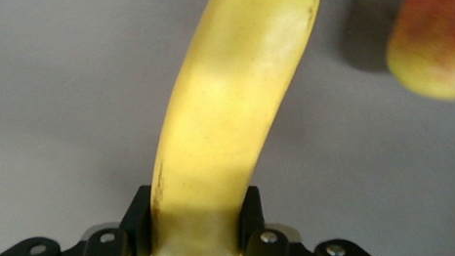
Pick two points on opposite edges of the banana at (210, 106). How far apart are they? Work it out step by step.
True size ≈ 3.5 cm
Opposite edges: (171, 95), (271, 125)
Size in the image = sqrt((271 - 171)^2 + (125 - 95)^2) = 104 px
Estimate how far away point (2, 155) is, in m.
0.224
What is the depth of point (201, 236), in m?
0.131
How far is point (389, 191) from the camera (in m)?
0.215
